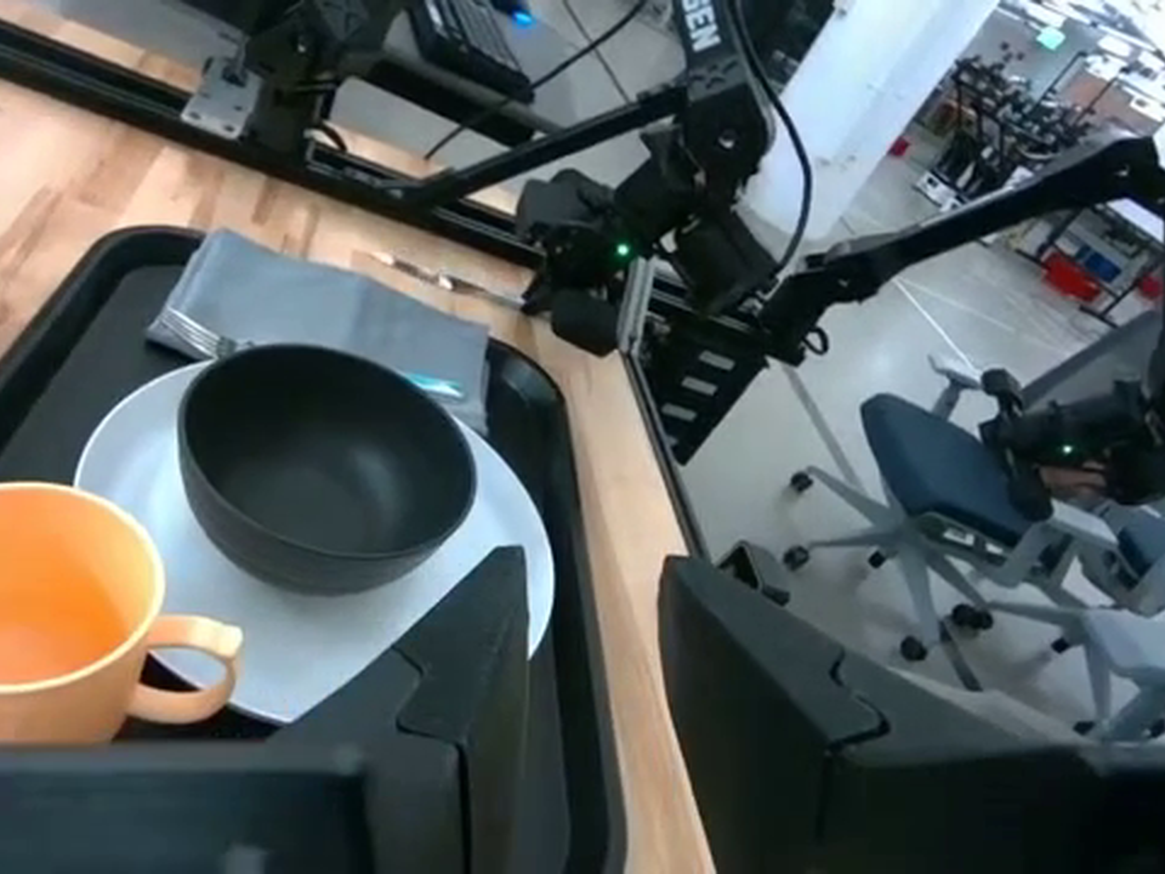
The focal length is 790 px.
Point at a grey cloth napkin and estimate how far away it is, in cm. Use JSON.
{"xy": [260, 294], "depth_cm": 56.6}
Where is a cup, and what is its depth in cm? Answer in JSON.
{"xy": [13, 593], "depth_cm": 31.8}
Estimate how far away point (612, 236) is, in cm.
64.9
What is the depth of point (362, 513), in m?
0.455
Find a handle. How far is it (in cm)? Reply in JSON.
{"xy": [190, 632], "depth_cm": 29.8}
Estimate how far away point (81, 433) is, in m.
0.425
